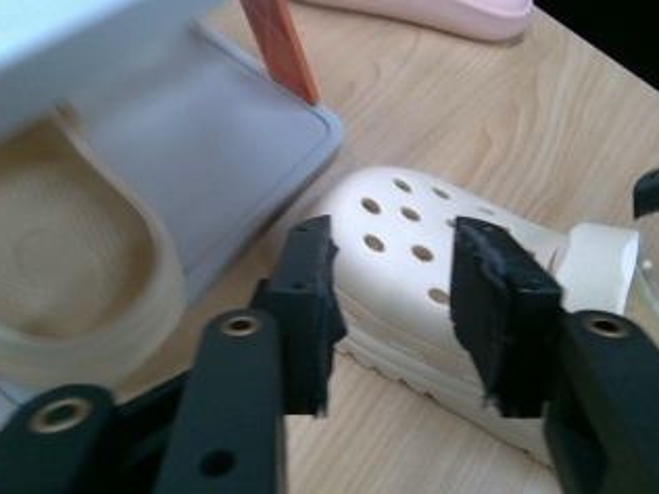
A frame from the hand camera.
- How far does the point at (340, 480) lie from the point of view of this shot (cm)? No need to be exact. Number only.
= 21
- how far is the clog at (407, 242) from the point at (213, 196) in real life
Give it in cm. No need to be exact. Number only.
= 12
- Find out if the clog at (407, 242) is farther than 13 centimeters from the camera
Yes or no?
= Yes.
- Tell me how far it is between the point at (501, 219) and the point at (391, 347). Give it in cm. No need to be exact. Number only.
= 8
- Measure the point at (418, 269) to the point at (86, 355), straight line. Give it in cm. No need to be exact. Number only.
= 13
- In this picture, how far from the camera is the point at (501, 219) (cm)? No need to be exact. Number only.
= 22
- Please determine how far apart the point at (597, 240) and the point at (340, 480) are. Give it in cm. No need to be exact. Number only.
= 16
